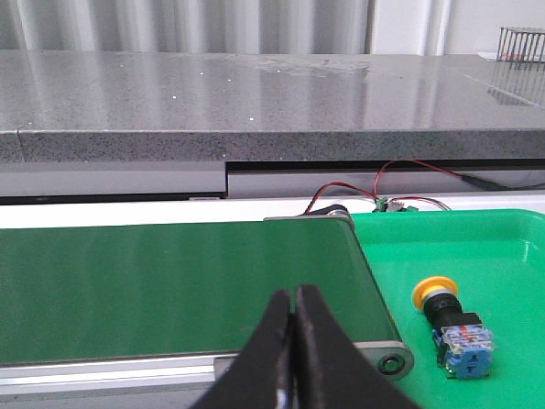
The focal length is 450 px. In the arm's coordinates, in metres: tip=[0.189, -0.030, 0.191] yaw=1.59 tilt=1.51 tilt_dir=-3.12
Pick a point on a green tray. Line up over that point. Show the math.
Green tray: at (531, 256)
Spot straight below the gripper: below the image
Offset right in the image ≈ 0.245 m
Offset up in the image ≈ 0.314 m
Image right, in the arm's axes = (cos(yaw), sin(yaw)) = (cos(1.59), sin(1.59)) = (-0.019, 1.000)
Image up, in the arm's axes = (-sin(yaw), cos(yaw)) = (-1.000, -0.019)
Move = offset right · image right + offset up · image up = 0.245 · (-0.019, 1.000) + 0.314 · (-1.000, -0.019) = (-0.319, 0.239) m
Target = tip + move = (0.189, -0.030) + (-0.319, 0.239) = (-0.130, 0.209) m
Distance to move = √((-0.319)² + 0.239²) = 0.399 m
Lined up before the move (within 0.02 m)? 0.399 ≥ 0.02, so no
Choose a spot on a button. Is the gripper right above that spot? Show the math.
Button: at (451, 326)
Spot straight below the gripper: below the image
Offset right in the image ≈ 0.114 m
Offset up in the image ≈ 0.173 m
Image right, in the arm's axes = (cos(yaw), sin(yaw)) = (cos(1.59), sin(1.59)) = (-0.019, 1.000)
Image up, in the arm's axes = (-sin(yaw), cos(yaw)) = (-1.000, -0.019)
Move = offset right · image right + offset up · image up = 0.114 · (-0.019, 1.000) + 0.173 · (-1.000, -0.019) = (-0.175, 0.111) m
Target = tip + move = (0.189, -0.030) + (-0.175, 0.111) = (0.014, 0.081) m
Distance to move = √((-0.175)² + 0.111²) = 0.207 m
Lined up (within 0.02 m)? 0.207 ≥ 0.02, so no
